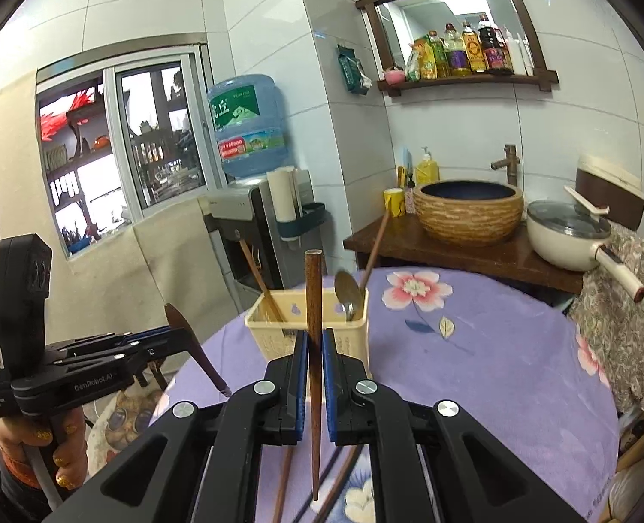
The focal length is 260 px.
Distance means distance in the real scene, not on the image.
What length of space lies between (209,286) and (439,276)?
92.9 cm

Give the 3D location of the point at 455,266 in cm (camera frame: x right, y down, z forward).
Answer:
(37.2, 1.2, 67.0)

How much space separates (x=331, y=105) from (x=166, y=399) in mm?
943

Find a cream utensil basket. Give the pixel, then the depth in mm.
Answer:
(353, 339), 273 mm

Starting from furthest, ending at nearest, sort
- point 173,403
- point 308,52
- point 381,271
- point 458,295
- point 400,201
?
point 400,201 > point 308,52 > point 381,271 > point 458,295 > point 173,403

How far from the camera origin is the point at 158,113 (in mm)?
852

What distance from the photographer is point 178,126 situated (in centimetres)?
94.0

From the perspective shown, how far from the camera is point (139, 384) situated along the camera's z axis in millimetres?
525

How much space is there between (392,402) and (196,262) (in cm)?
110.6

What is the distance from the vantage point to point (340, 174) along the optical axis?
2.924 feet

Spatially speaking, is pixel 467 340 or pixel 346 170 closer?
pixel 467 340

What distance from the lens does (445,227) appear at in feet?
2.290

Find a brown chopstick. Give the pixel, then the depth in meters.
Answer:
[313,289], 0.108 meters

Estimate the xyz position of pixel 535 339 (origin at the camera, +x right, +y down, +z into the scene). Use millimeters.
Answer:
(364, 128, 323)

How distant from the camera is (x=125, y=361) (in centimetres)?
10.9

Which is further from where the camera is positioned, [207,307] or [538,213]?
[207,307]

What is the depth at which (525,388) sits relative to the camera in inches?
10.13

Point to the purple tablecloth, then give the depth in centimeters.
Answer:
(488, 367), 32.1 centimeters

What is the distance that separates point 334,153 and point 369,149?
0.656 ft

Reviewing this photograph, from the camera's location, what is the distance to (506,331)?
0.369 metres
